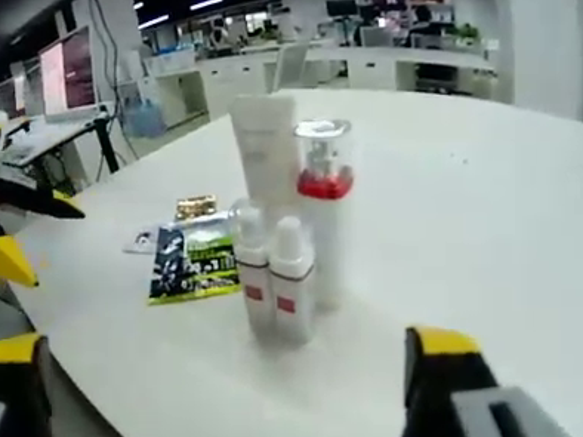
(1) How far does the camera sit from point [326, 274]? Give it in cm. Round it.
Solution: 26 cm.
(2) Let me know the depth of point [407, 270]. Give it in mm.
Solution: 314 mm.
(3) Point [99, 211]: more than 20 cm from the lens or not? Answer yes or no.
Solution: Yes.
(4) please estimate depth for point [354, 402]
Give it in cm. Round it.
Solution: 20 cm.
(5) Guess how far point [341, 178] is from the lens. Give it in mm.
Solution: 224 mm.
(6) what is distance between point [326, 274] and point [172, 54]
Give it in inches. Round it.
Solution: 148 in.
